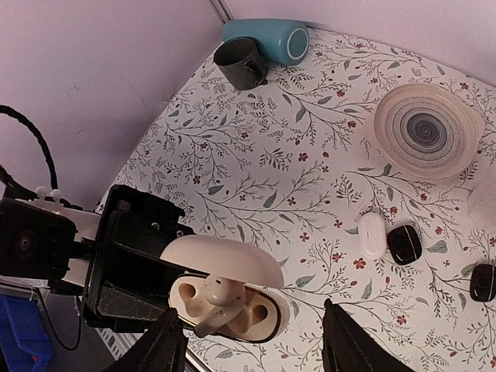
Determine the left-right offset of the earbud located at <222, 292> from the fingertips. Measure in centimetres. A rough figure will do. Answer in a sentence.
To line the gripper up with the earbud located at <222, 292>, it needs to move 1 cm to the left.

What's the range from the camera to the earbud located at <222, 292> in centimetres? A rough figure will do. Answer in a sentence.
The earbud located at <222, 292> is at a depth of 9 cm.

